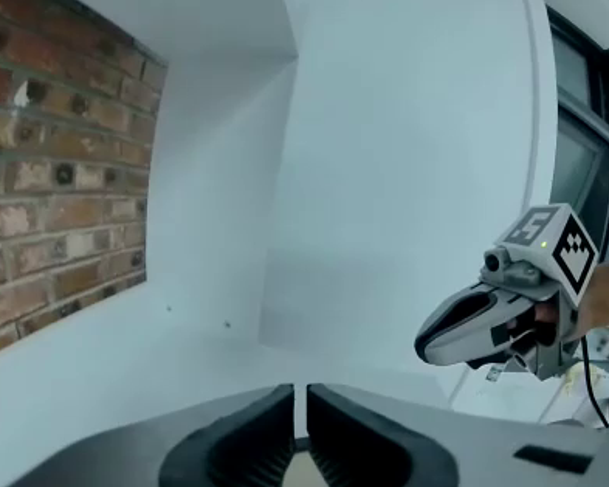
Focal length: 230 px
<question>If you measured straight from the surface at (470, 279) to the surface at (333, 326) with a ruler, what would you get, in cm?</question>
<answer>approx. 28 cm</answer>
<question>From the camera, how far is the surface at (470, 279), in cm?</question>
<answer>approx. 40 cm</answer>
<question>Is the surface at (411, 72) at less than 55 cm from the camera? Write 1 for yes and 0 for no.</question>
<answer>1</answer>
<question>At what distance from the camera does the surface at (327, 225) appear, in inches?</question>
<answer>approx. 15 in</answer>
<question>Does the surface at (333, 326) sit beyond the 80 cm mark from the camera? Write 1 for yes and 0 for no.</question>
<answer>0</answer>
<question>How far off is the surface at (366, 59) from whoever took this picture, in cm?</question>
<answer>approx. 34 cm</answer>
